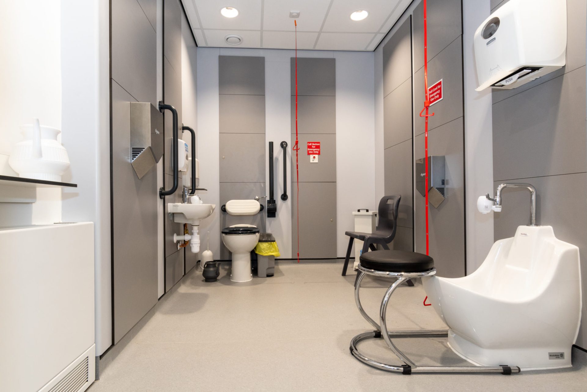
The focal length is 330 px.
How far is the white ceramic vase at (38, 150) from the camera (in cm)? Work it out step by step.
Endpoints: (37, 119), (37, 179)
Physical size ≈ 22.4 cm
Apparent size = 179 - 119 = 60 px
Depth = focal length × physical size / apparent size = 330 × 22.4 / 60 = 123.2 cm
